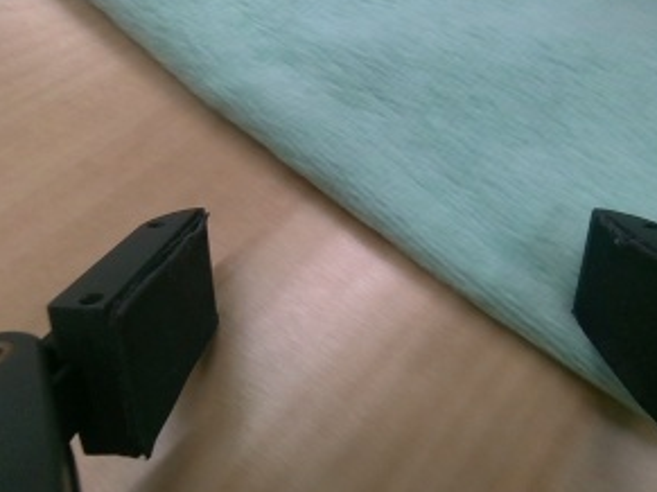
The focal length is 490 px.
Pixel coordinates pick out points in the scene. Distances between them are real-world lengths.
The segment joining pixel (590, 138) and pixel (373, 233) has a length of 5.5 centimeters.
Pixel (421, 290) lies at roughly 10.6 centimeters from the camera.
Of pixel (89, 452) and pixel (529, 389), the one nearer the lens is pixel (89, 452).
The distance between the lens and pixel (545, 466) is 9.0 centimeters.
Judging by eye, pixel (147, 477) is 9.2 centimeters from the camera.
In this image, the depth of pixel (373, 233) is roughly 11.2 centimeters.
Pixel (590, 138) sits 10.9 centimeters from the camera.
